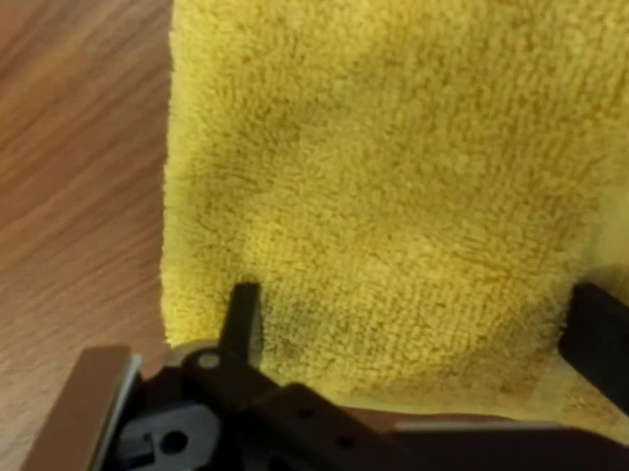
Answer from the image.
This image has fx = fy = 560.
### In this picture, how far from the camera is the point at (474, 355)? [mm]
159 millimeters, roughly.

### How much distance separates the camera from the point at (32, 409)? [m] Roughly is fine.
It's roughly 0.20 meters from the lens.

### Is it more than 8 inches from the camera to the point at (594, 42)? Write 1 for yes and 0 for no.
0

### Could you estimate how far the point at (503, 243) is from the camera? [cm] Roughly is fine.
I'd estimate 14 centimeters.

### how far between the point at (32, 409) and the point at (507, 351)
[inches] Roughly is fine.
Somewhere around 7 inches.

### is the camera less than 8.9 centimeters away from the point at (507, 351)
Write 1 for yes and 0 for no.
0

